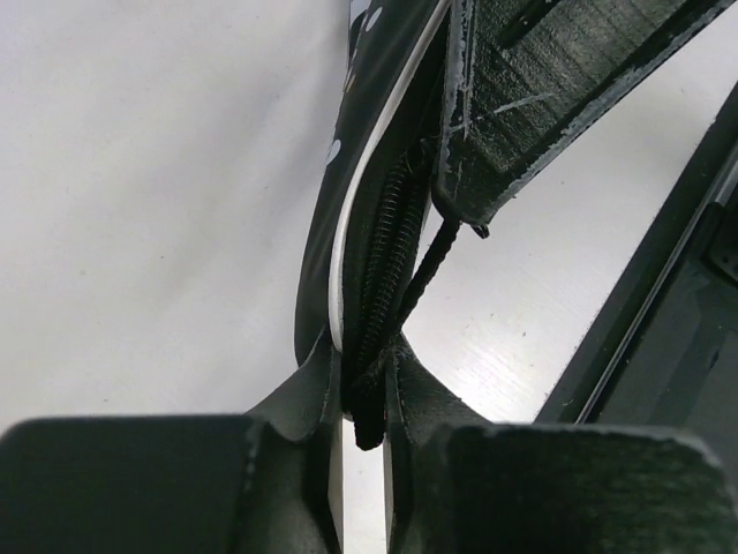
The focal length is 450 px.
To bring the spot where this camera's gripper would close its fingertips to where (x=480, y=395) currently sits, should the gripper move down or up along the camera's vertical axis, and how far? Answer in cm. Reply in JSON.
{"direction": "down", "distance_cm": 6.2}

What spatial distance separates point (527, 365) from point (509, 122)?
0.890 ft

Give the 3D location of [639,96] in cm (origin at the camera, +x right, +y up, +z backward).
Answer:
(24.8, 17.4, -41.5)

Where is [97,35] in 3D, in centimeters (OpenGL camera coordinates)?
(-20.0, 18.1, -32.6)

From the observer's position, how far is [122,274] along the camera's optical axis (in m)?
0.292

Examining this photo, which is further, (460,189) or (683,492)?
(460,189)

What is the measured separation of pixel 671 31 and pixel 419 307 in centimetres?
25.3

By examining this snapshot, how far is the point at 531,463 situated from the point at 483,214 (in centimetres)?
7.6

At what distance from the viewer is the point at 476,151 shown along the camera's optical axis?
0.098 meters

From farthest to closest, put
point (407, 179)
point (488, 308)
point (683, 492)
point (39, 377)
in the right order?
point (488, 308)
point (39, 377)
point (407, 179)
point (683, 492)

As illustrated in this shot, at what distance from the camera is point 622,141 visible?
400 mm

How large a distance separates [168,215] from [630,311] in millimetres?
359

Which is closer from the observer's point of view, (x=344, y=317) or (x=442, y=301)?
(x=344, y=317)

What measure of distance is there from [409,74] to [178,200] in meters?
0.238

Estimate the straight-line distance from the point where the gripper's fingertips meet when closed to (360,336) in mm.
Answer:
26

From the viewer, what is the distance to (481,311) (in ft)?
1.103

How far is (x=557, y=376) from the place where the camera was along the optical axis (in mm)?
337

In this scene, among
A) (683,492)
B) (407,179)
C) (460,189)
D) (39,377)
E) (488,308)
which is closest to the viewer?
(683,492)

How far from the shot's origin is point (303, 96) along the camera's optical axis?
1.142 feet

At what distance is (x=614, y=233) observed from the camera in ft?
1.233

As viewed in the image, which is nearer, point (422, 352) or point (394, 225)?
point (394, 225)

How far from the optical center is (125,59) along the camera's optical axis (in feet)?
1.069

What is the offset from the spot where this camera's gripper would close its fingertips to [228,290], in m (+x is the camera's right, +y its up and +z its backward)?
(-0.095, 0.013, -0.154)

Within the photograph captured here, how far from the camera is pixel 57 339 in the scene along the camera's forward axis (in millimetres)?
276

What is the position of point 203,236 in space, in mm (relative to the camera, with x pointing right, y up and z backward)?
(-115, 33, -309)

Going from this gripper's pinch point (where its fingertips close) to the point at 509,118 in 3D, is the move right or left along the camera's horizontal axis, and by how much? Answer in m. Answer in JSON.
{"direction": "right", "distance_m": 0.030}

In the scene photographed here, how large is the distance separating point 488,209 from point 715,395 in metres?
0.367
